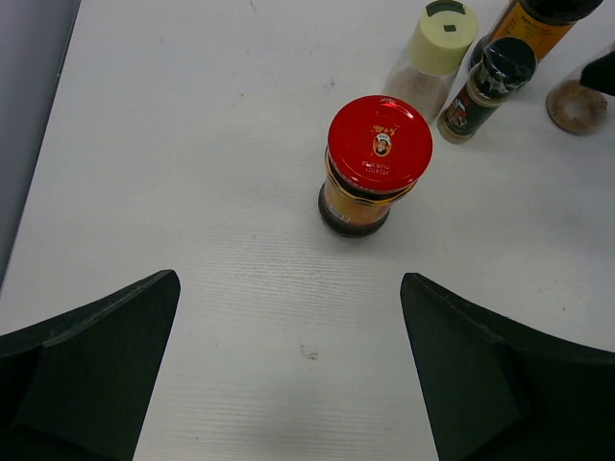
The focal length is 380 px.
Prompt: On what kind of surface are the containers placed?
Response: A plain, whitish flat surface

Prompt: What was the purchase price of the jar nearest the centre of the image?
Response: The price cannot be determined from the photo.

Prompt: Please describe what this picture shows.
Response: The picture shows a red-lidded jar standing on a pale surface in front of several other bottles and jars near the top right, with dark gripper fingers visible at the lower edges.

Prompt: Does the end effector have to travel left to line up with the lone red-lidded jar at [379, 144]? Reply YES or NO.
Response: NO

